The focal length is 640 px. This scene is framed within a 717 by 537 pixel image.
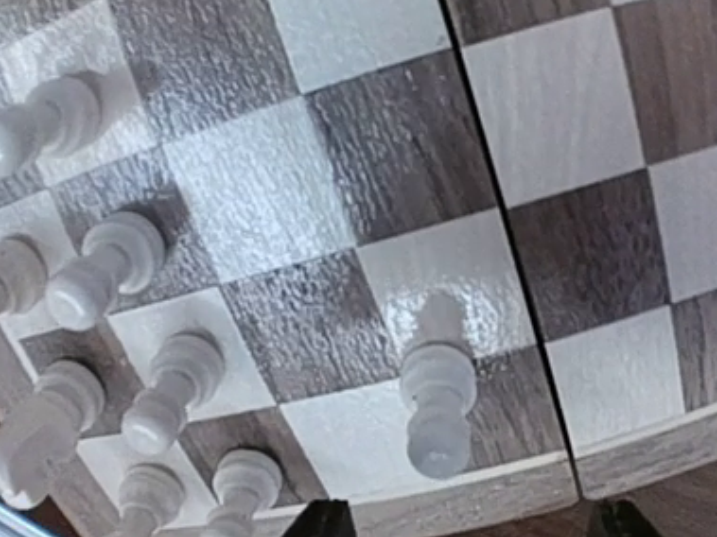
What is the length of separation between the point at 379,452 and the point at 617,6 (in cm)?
10.6

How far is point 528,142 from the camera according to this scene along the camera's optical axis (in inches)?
4.31

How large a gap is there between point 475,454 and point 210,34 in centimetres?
10.4

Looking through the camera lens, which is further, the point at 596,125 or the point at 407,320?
the point at 407,320

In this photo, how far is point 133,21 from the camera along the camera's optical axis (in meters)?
0.108

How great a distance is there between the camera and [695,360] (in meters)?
0.125

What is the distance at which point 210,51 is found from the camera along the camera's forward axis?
0.358ft

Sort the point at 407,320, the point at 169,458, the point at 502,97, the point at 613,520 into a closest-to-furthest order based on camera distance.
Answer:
the point at 613,520
the point at 502,97
the point at 407,320
the point at 169,458

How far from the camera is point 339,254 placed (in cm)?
12.3

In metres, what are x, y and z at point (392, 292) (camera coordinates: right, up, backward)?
(0.007, -0.005, -0.125)

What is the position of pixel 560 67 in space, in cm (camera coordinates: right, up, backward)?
(3.5, 3.5, -10.3)

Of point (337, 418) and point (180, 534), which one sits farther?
point (180, 534)

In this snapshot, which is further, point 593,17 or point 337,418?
point 337,418

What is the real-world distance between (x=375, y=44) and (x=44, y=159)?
0.073 meters

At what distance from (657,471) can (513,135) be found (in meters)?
0.092

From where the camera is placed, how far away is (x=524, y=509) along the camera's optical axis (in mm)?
148

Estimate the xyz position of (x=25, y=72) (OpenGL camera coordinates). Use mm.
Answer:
(-69, 37, -115)

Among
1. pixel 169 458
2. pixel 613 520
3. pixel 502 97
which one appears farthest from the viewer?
pixel 169 458

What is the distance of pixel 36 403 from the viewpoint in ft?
0.422

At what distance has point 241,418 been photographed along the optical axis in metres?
0.144

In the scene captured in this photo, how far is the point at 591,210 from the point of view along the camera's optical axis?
0.114 m

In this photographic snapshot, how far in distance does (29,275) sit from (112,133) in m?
0.038

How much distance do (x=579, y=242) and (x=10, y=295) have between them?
11.7 centimetres
